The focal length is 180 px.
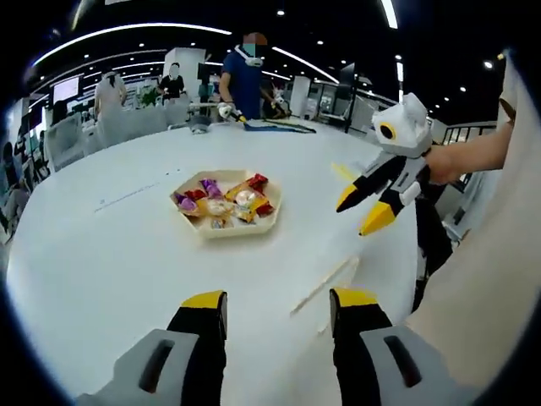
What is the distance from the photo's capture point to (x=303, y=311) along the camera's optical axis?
0.632ft

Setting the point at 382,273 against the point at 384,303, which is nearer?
the point at 384,303

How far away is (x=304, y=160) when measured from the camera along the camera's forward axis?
0.631 metres

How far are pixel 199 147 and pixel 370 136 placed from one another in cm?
512.2

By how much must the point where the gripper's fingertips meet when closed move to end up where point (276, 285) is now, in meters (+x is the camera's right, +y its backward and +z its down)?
(0.005, -0.096, 0.051)

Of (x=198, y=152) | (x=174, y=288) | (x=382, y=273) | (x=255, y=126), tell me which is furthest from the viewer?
(x=255, y=126)

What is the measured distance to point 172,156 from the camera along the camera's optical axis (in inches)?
19.97

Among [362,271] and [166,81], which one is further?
[166,81]

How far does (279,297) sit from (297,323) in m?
0.042

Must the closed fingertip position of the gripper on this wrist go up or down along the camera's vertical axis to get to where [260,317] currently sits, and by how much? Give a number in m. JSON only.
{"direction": "down", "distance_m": 0.077}

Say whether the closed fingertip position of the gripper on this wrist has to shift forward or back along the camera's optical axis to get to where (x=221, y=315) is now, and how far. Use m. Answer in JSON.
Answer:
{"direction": "back", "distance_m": 0.043}

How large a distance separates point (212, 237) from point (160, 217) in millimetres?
122

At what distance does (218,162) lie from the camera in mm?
503

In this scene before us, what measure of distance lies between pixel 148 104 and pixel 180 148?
2.630 m

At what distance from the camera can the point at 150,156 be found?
0.495 m

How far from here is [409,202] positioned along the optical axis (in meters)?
0.184

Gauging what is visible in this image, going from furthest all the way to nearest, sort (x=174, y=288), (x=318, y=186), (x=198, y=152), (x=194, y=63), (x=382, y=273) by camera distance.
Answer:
(x=194, y=63) > (x=198, y=152) > (x=318, y=186) > (x=382, y=273) > (x=174, y=288)

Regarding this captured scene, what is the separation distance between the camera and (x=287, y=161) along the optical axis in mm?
592

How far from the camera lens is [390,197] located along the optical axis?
0.619ft

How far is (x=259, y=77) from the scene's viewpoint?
1187 millimetres

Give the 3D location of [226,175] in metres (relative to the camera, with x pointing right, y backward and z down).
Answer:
(-0.110, -0.396, -0.074)

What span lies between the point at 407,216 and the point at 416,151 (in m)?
0.355

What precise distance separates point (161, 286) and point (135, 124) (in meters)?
1.093

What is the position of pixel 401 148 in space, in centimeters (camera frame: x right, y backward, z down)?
(17.1, -19.0, -8.1)

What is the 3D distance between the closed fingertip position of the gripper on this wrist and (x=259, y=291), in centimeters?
10.2

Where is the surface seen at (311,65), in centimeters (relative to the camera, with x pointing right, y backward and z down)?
(113.5, -421.6, -445.0)

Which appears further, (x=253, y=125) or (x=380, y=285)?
(x=253, y=125)
